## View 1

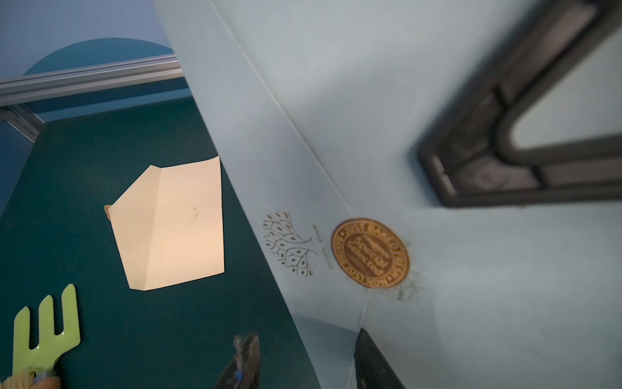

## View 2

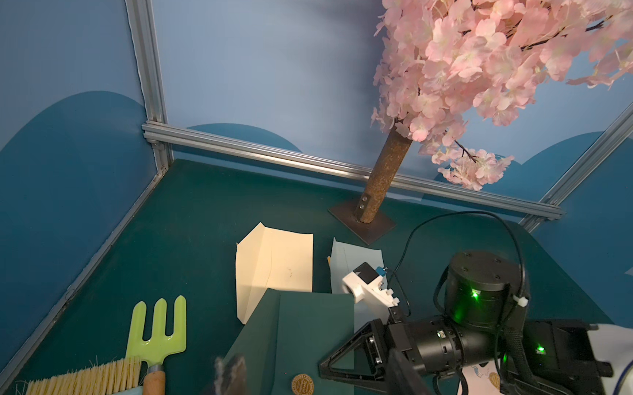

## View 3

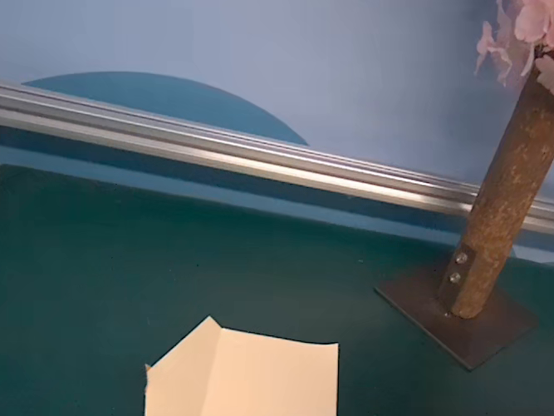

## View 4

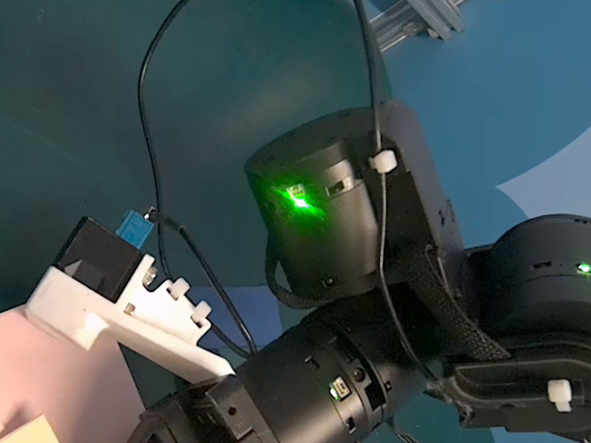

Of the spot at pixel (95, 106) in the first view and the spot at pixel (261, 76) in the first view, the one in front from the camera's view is the spot at pixel (261, 76) in the first view.
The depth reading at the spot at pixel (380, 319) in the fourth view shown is 10.0 inches.
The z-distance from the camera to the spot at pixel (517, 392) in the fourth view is 9.2 inches.
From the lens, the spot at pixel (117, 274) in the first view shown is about 12.3 inches away.
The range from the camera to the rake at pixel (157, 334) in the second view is 13.0 inches.
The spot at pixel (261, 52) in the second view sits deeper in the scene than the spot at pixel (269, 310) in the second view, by 10.5 inches.
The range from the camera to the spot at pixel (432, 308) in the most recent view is 9.3 inches.
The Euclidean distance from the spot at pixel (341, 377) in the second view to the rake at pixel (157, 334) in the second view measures 10.4 inches.
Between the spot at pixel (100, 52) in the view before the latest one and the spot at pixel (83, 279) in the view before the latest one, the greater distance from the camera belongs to the spot at pixel (100, 52) in the view before the latest one.
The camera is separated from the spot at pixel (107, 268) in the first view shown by 12.4 inches.
